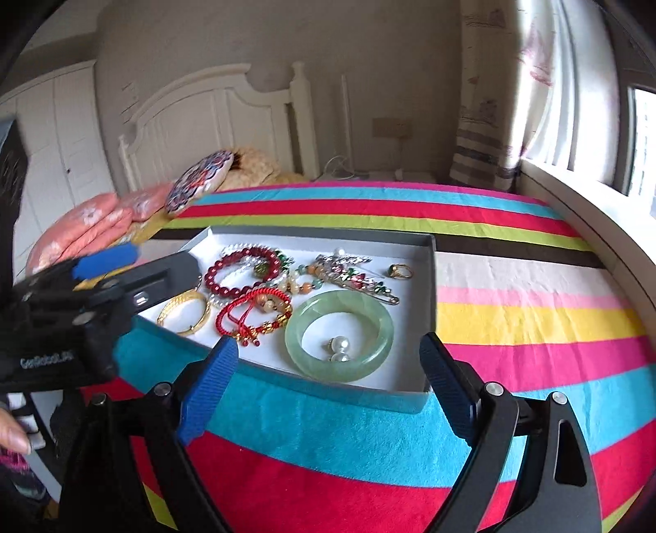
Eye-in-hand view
Query: Can you tell me whether the striped bedspread at pixel (x=513, y=320) or the point at (x=447, y=201) is closer to the camera?
Result: the striped bedspread at pixel (x=513, y=320)
Query: Can you estimate how far the brooch at pixel (x=353, y=275) is from the point at (x=155, y=317)?
Result: 21.8 centimeters
Query: Which is farther away in this picture, the brooch at pixel (x=353, y=275) or the point at (x=227, y=452)?
Result: the brooch at pixel (x=353, y=275)
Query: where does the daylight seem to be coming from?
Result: it's coming from the window on the right side.
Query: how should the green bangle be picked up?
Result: gently by the rim, without knocking it
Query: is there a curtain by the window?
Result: yes, there is
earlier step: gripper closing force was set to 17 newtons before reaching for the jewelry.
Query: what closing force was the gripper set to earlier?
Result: it was set to 17 newtons.
